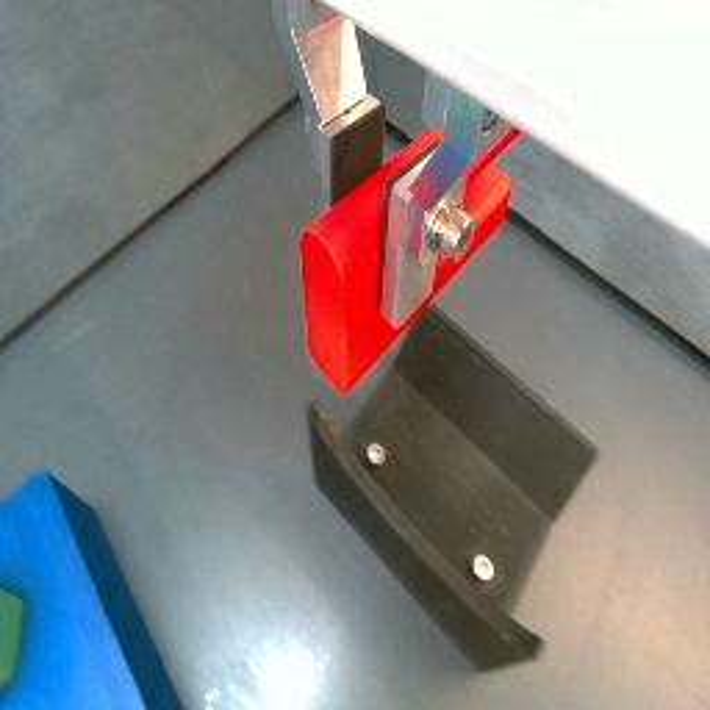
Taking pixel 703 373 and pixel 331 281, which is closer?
pixel 331 281

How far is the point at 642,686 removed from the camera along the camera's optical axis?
0.223m

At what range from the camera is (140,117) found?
1.081 feet

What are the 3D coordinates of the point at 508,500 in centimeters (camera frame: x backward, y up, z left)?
(-25.4, -6.3, -9.5)

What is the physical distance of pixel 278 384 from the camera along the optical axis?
0.291 m

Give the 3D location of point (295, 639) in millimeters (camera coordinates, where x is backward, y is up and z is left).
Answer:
(-230, -112, 27)

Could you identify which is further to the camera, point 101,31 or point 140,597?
point 101,31

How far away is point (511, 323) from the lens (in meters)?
0.313

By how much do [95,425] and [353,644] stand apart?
0.190 meters

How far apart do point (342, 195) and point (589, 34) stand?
0.093m

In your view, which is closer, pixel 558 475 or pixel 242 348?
pixel 558 475

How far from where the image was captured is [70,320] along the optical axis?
1.015 feet

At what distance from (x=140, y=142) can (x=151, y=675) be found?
27.8cm

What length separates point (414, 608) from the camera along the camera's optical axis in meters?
0.237

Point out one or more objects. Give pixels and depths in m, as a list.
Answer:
- dark fixture (445, 514): 0.251 m

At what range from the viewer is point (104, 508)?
25.6cm

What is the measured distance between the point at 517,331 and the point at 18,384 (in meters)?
0.345

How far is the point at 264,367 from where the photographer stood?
29.6 cm
